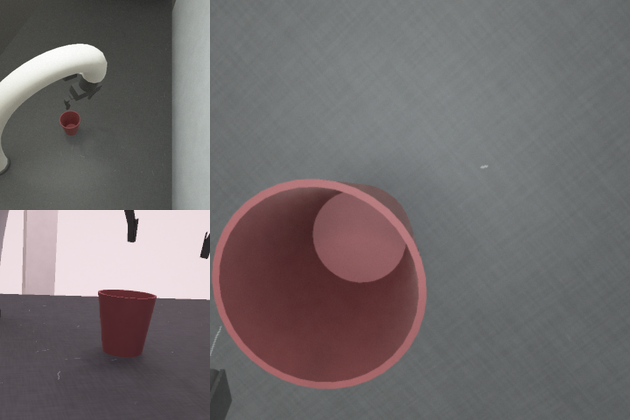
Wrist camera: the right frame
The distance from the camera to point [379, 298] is 0.239 m.
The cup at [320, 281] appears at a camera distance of 0.250 m.
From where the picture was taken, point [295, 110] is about 0.252 m away.
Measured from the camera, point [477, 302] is 0.265 m away.
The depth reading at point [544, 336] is 0.267 m.
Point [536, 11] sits 0.234 m from the camera.
